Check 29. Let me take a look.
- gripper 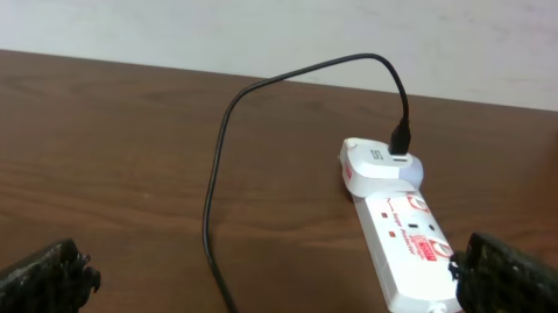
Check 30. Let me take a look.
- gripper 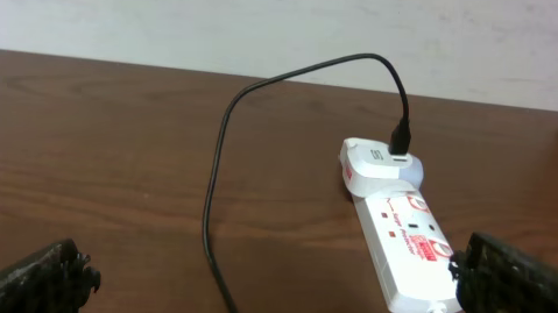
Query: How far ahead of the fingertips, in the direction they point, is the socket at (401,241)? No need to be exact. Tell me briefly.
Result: Something like 17 cm.
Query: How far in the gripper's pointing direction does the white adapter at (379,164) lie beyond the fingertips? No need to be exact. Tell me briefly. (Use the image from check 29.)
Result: Something like 23 cm.
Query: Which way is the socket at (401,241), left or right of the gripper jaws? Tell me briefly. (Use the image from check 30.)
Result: Looks like right.
